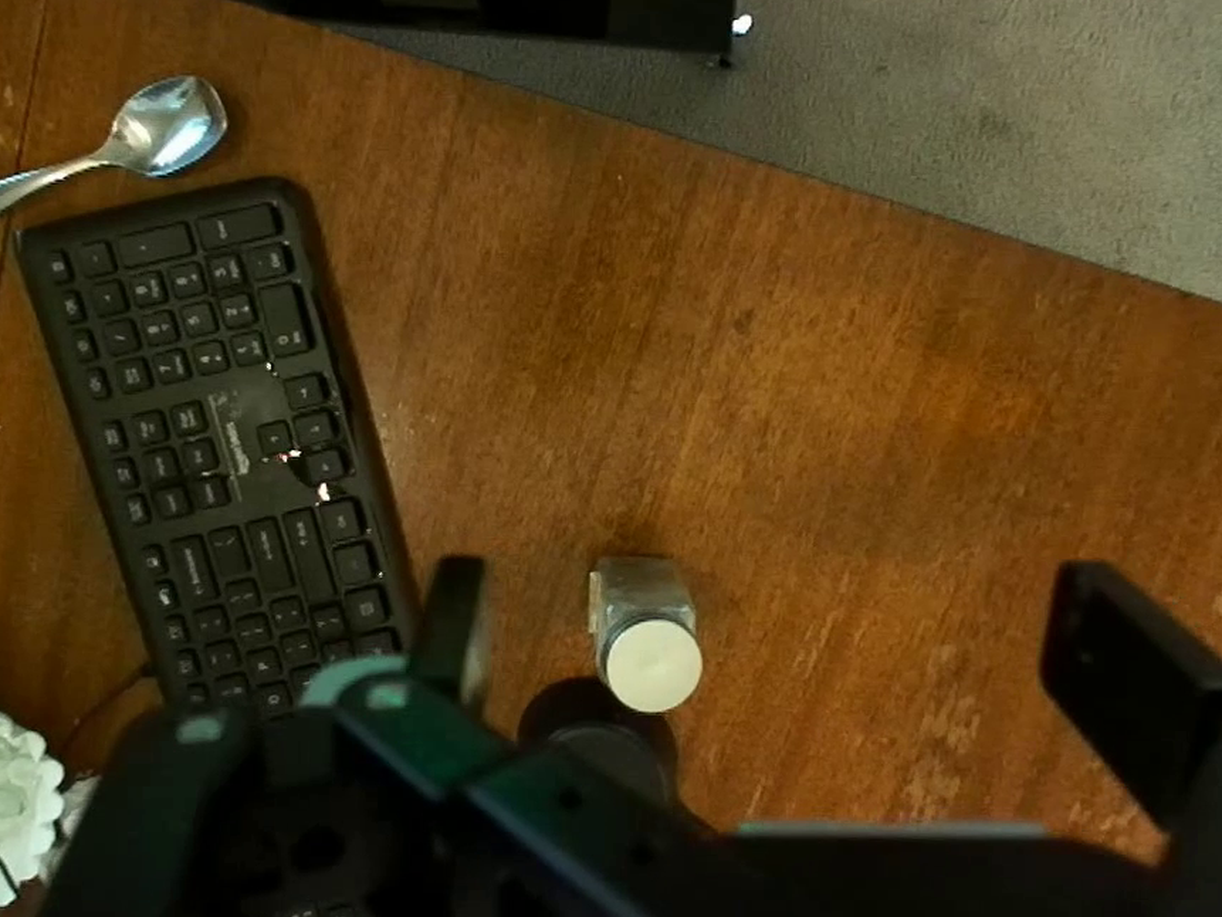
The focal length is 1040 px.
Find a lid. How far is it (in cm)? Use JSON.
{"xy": [652, 666], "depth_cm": 45.0}
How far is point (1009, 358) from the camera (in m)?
0.534
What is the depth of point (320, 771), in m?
0.111
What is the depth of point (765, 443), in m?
0.540
